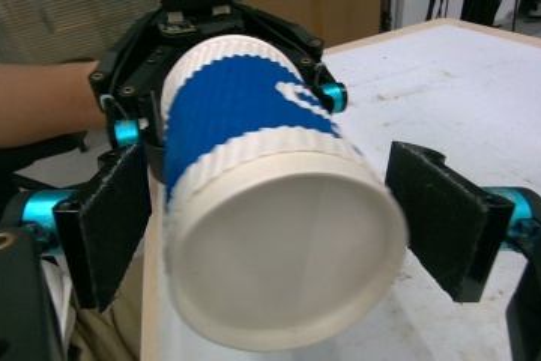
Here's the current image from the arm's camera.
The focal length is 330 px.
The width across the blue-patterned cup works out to 2.0 inches.
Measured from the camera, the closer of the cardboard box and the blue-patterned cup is the blue-patterned cup.
